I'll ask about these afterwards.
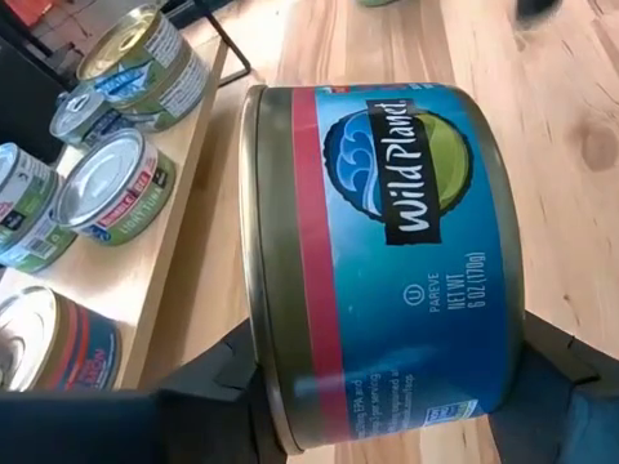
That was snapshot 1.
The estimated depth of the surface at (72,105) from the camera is 41.5 centimetres.
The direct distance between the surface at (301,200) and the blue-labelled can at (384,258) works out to 1.7 centimetres.
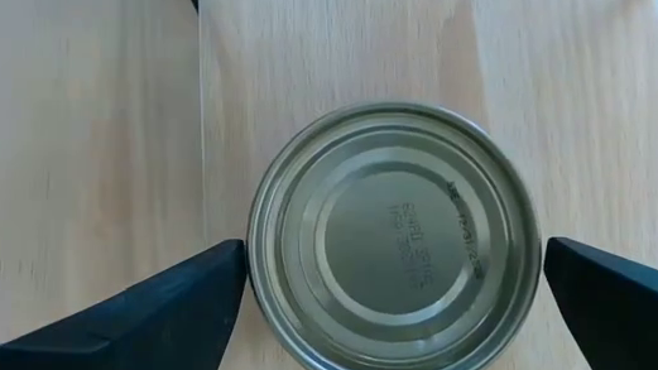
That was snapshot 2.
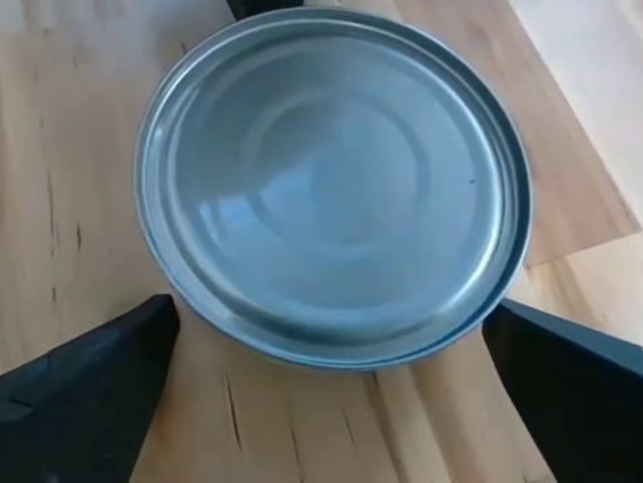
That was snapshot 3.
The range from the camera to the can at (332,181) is 9.1 centimetres.
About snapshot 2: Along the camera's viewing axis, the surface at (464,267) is 10.8 centimetres out.
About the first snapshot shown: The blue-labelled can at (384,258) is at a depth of 6.7 centimetres.
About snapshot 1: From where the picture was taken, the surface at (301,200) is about 6.9 centimetres away.
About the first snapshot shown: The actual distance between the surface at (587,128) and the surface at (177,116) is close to 30.3 centimetres.
